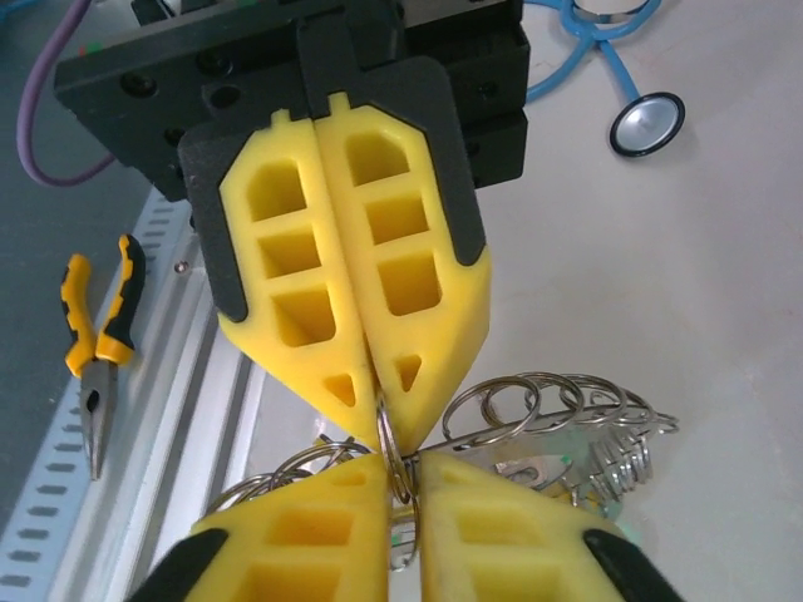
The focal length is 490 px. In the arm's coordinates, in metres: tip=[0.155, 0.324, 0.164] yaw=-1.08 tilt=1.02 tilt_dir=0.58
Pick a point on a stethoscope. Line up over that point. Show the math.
Stethoscope: at (648, 124)
Where the gripper would land: (448, 546)
Gap right in the picture ~ 0.139 m
Gap up in the picture ~ 0.239 m
Picture right, in the arm's axes = (cos(yaw), sin(yaw)) = (cos(-1.08), sin(-1.08)) = (0.471, -0.882)
Picture up, in the arm's axes = (-sin(yaw), cos(yaw)) = (0.882, 0.471)
Move = gap right * picture right + gap up * picture up = 0.139 * (0.471, -0.882) + 0.239 * (0.882, 0.471) = (0.276, -0.010) m
Target = tip + move = (0.155, 0.324) + (0.276, -0.010) = (0.431, 0.314) m
Distance to move = sqrt(0.276**2 + (-0.010)**2) = 0.276 m
Already lined up (within 0.02 m)? 0.276 >= 0.02, so no
